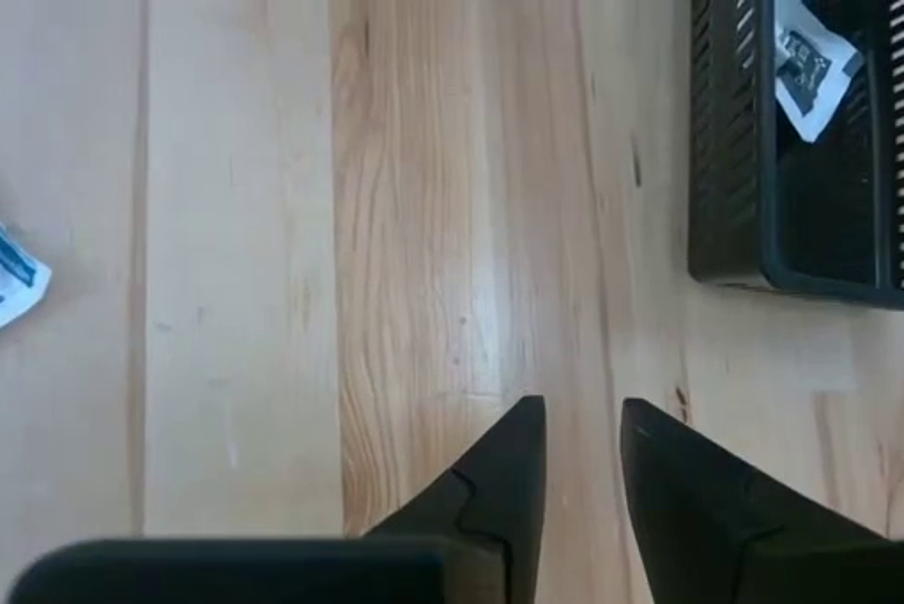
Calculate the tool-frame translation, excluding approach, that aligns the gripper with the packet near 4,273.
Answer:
The gripper should go 128 millimetres to the left and 21 millimetres up.
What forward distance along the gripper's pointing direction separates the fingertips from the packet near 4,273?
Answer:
About 27 millimetres, forward only.
